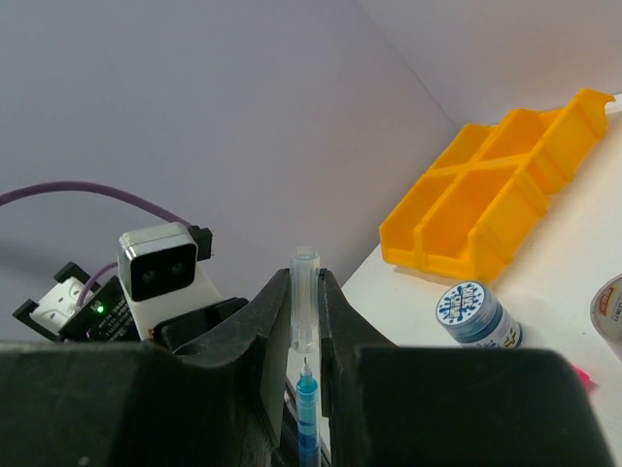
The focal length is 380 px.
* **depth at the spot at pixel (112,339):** 0.270 meters
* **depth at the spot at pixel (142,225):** 0.713 meters
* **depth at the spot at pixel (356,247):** 0.873 meters
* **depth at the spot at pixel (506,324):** 0.398 meters
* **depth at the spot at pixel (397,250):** 0.655 meters
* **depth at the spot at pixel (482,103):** 0.817 meters
